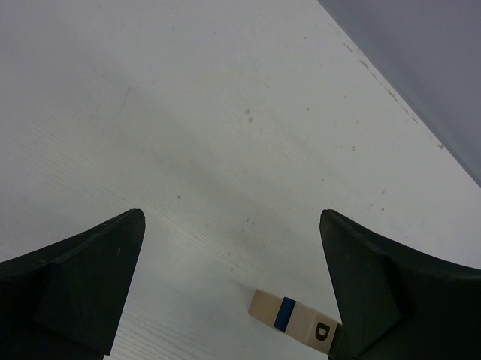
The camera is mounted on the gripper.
<question>how far left-right is the tan block @ [310, 326] relative to the hand
[1] left by 2.7 in [2] right by 2.7 in</question>
<answer>[2] right by 2.7 in</answer>
<question>Compute the depth of the tan block @ [310, 326] in camera coordinates.
[1] 18.1 in [2] 53.7 in [3] 31.2 in [4] 10.5 in</question>
<answer>[4] 10.5 in</answer>
